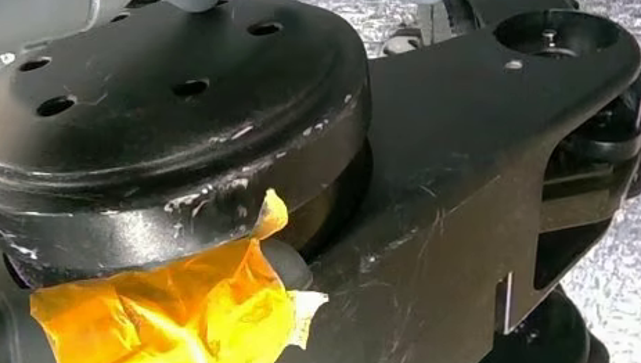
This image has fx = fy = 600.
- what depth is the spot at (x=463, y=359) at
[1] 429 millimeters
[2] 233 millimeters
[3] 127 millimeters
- 2
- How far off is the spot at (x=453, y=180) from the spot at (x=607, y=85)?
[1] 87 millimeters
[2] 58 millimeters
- 1
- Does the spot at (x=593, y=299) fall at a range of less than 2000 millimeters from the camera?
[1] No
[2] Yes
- 2
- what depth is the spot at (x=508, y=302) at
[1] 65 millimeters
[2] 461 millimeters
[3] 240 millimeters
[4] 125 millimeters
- 3
